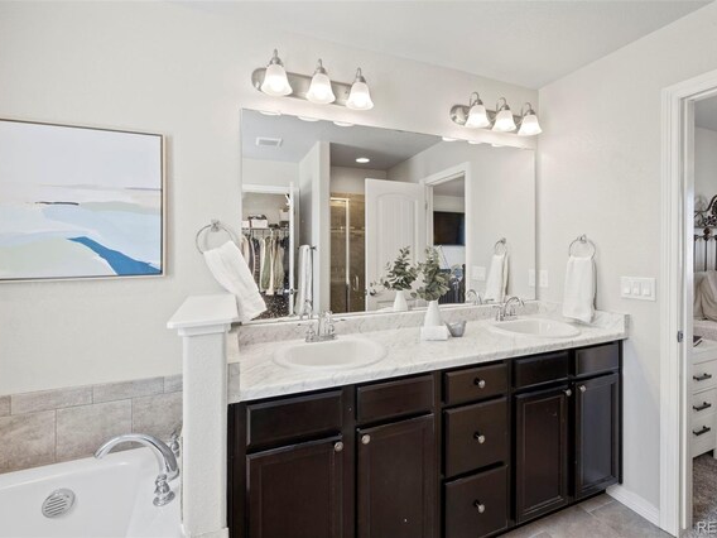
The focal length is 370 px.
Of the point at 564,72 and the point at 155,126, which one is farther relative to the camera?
the point at 564,72

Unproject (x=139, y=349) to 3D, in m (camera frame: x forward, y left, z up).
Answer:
(1.67, 0.96, -0.35)

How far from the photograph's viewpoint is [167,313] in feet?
5.63

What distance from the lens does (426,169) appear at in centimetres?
223

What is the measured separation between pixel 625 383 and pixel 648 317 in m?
0.40

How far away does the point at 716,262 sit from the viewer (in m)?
3.34

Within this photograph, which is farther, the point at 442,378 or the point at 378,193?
the point at 378,193

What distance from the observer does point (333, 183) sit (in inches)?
80.9

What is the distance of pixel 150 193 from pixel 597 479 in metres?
2.63

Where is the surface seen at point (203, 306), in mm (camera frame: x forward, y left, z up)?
(1379, 559, -136)

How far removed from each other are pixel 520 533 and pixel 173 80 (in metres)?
2.66

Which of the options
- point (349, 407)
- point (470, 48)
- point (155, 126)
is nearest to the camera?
point (349, 407)

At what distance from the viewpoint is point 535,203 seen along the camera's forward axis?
2.50 metres

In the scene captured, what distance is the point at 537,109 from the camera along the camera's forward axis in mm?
2493

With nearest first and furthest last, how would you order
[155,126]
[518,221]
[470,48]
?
1. [155,126]
2. [470,48]
3. [518,221]

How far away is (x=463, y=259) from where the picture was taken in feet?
7.77

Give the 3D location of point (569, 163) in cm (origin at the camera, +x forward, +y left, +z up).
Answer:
(228, -133, 66)

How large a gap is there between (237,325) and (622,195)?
84.6 inches

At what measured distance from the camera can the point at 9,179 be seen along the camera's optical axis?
1.50 meters

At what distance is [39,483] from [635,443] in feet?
8.94

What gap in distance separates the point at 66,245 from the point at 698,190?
15.3 ft

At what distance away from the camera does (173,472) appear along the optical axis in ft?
4.56
